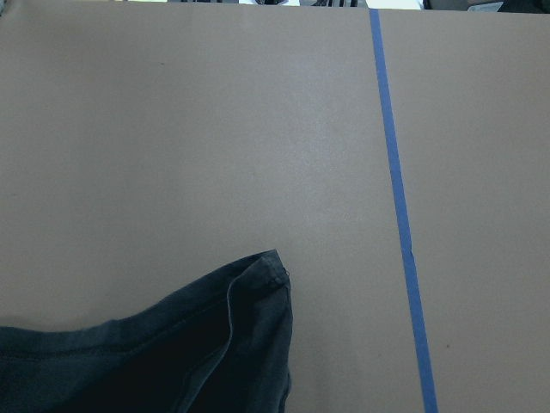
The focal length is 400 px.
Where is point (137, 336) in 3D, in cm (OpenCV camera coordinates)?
(-10.0, 9.5, 28.7)

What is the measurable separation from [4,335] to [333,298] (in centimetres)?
24.4

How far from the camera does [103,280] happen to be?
1.009 feet

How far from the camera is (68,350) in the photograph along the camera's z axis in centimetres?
28.3

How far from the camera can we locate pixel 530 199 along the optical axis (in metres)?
0.36

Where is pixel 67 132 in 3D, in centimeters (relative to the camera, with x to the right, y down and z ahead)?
(-18.4, -6.5, 35.1)

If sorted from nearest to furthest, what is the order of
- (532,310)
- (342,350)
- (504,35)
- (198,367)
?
(198,367), (342,350), (532,310), (504,35)

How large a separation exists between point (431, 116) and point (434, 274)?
0.15 meters

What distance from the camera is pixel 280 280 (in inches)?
12.35

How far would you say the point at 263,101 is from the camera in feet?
1.24

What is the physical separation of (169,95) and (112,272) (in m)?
0.17

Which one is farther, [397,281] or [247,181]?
[247,181]

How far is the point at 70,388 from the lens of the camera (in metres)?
0.27

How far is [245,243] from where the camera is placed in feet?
1.07

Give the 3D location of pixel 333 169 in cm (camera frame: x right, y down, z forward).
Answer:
(5.1, -3.2, 35.7)

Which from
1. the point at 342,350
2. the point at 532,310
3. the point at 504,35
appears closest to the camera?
the point at 342,350

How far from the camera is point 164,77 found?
1.243 ft

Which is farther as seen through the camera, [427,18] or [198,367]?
[427,18]

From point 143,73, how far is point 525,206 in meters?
0.37

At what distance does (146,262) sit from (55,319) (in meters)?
0.08

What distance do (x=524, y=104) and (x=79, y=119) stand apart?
42.9 centimetres

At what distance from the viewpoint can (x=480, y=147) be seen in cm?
37.6

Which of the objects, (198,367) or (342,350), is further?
(342,350)
